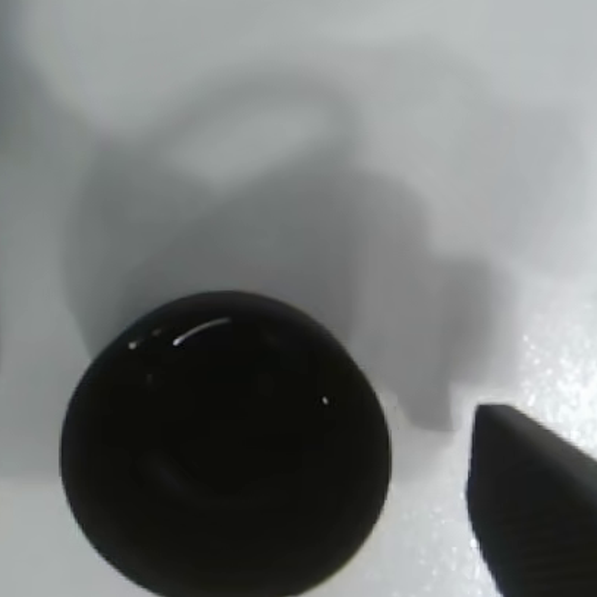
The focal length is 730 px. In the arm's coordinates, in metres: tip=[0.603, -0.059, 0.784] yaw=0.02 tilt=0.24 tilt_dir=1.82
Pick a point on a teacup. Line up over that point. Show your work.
Teacup: at (225, 443)
Spot straight below the gripper: (216, 389)
Error right in the image ≈ 0.003 m
Error up in the image ≈ -0.012 m
Image right, in the arm's axes = (cos(yaw), sin(yaw)) = (cos(0.02), sin(0.02)) = (1.000, 0.020)
Image up, in the arm's axes = (-sin(yaw), cos(yaw)) = (-0.020, 1.000)
Move = error right × image right + error up × image up = 0.003 × (1.000, 0.020) + (-0.012) × (-0.020, 1.000) = (0.003, -0.012) m
New position = tip + move = (0.603, -0.059) + (0.003, -0.012) = (0.606, -0.071) m
Length of the move = √(0.003² + (-0.012)²) = 0.012 m
Already lined up (within 0.02 m)? 0.012 < 0.02, so yes
